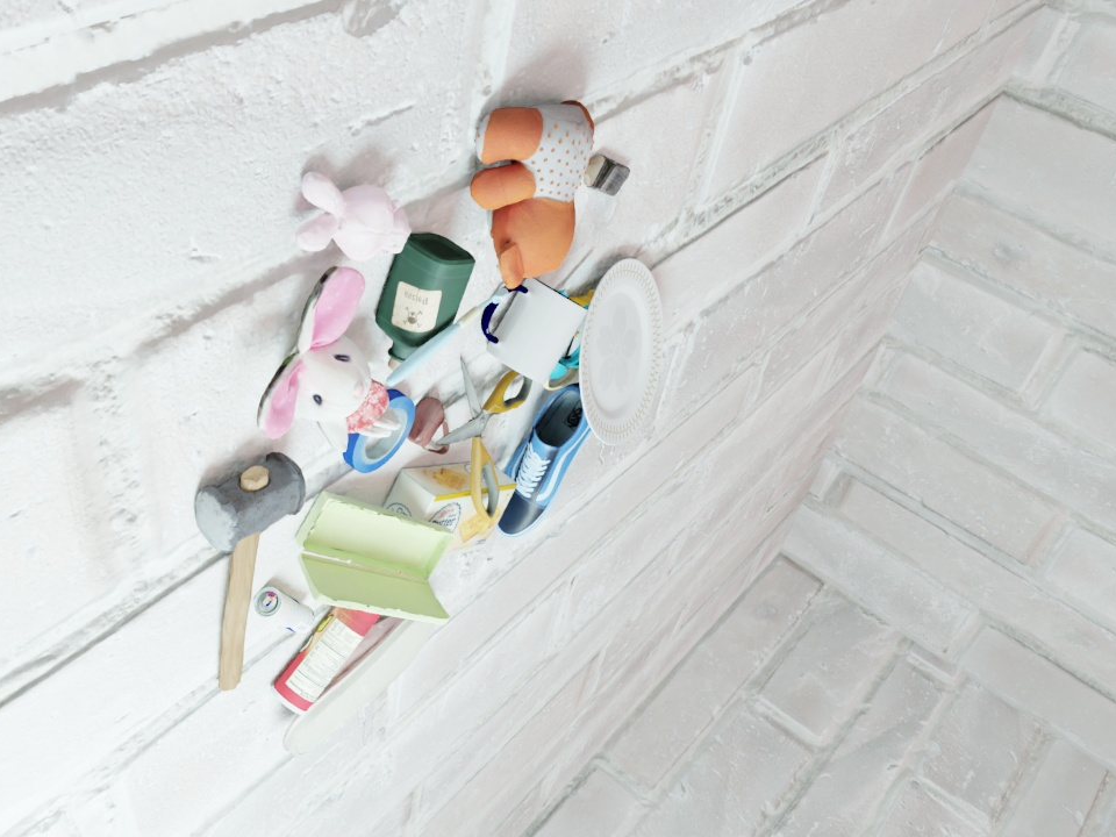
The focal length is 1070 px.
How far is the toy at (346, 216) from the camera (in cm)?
87.0
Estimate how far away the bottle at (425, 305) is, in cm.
100.6
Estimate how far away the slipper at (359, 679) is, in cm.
137.2
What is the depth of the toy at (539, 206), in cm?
104.0
